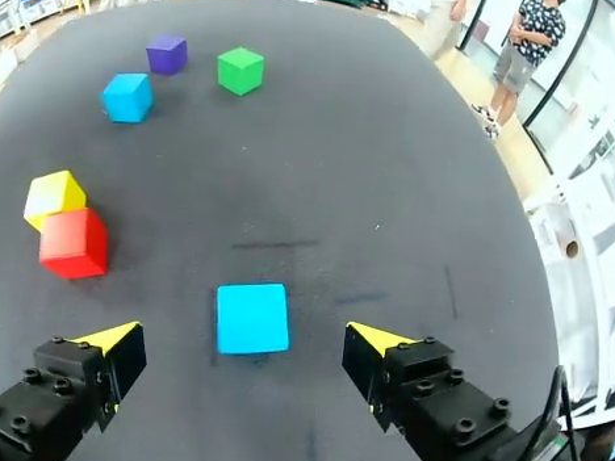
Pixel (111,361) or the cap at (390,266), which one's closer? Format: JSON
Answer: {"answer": null}
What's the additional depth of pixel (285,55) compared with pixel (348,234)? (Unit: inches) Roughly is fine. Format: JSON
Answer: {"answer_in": 4}
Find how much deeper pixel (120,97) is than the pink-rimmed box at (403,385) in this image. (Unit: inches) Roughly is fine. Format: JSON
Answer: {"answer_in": null}
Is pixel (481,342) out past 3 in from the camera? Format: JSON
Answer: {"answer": true}
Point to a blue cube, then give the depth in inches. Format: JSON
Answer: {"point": [252, 315], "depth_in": 4}
